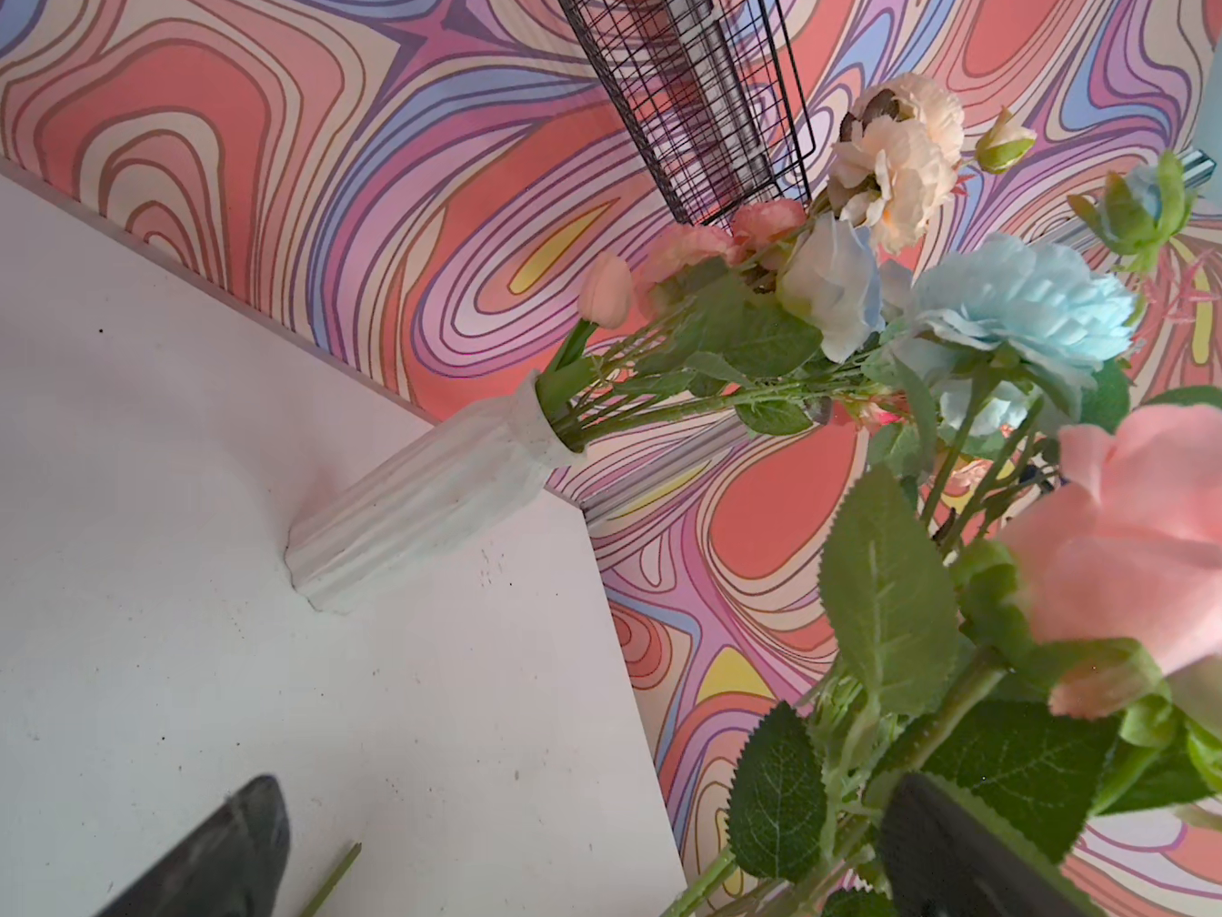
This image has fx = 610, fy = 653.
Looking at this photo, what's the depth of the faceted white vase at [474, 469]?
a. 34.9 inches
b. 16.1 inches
b. 16.1 inches
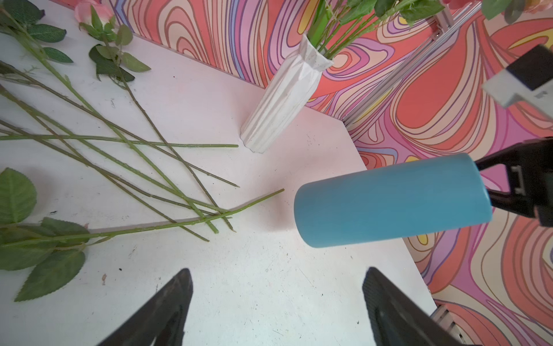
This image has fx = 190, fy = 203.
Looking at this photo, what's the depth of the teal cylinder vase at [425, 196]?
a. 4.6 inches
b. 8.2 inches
b. 8.2 inches
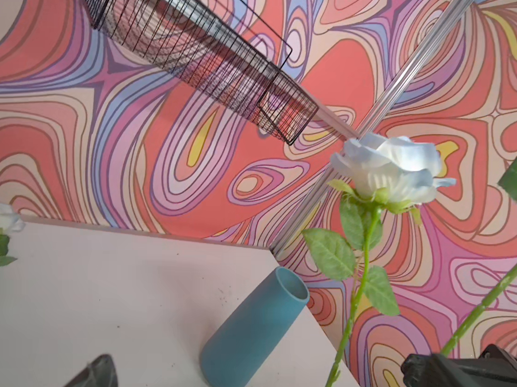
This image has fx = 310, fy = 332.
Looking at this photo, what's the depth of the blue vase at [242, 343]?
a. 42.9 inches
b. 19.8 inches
b. 19.8 inches
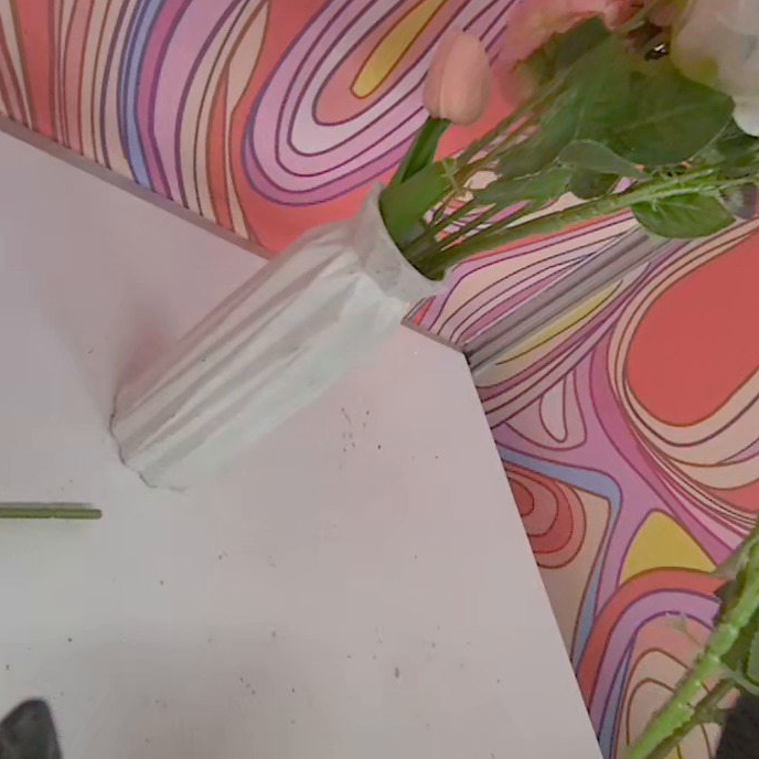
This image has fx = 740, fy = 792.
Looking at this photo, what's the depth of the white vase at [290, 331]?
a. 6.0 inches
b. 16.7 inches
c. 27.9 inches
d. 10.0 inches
b. 16.7 inches
